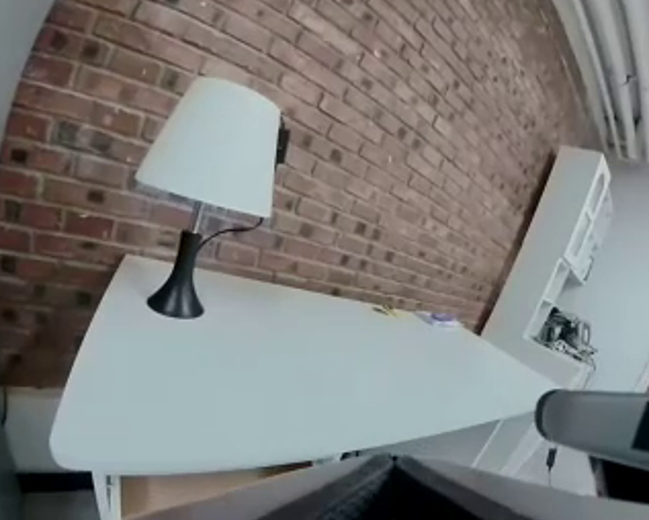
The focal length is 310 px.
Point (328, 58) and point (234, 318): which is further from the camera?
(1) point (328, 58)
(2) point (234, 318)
(1)
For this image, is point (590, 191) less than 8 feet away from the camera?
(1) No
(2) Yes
(2)
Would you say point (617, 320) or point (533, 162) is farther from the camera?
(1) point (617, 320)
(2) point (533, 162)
(1)
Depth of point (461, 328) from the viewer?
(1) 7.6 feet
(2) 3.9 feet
(2)
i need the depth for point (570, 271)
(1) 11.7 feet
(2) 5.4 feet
(2)
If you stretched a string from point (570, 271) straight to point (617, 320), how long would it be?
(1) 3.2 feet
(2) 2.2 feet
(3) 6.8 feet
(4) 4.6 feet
(1)
